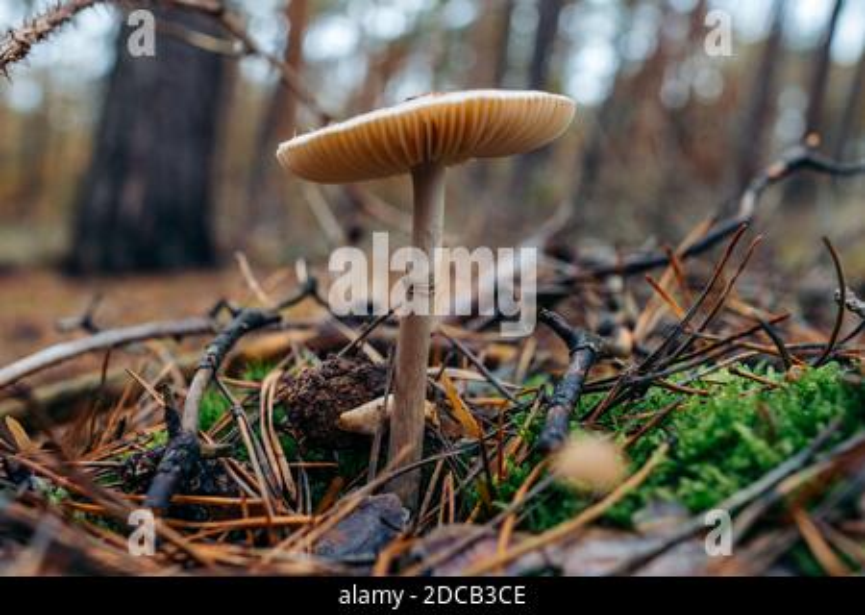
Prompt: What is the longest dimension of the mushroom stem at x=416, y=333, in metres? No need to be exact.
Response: Probably 0.08 m.

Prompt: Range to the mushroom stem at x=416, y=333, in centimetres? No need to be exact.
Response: Roughly 21 cm.

